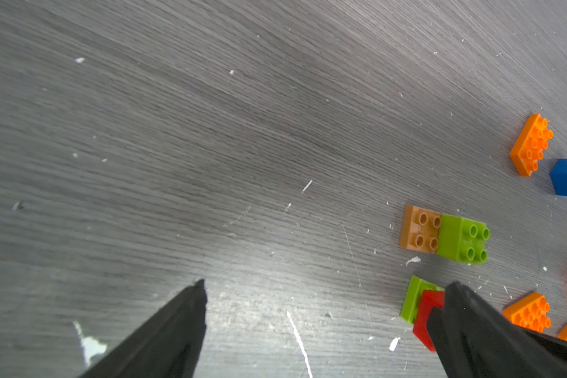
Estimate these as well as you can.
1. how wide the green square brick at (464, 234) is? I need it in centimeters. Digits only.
3.6
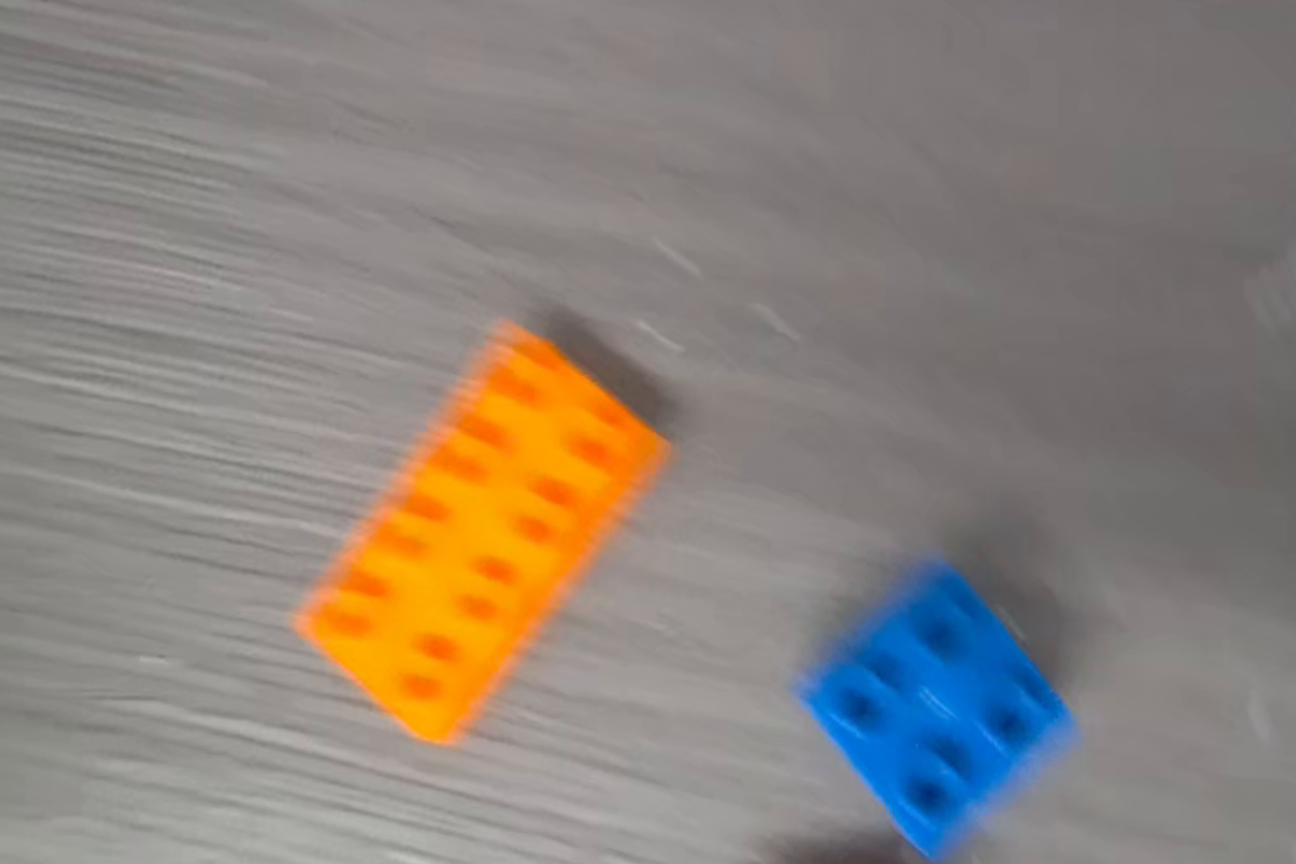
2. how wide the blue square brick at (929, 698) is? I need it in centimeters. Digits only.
3.1
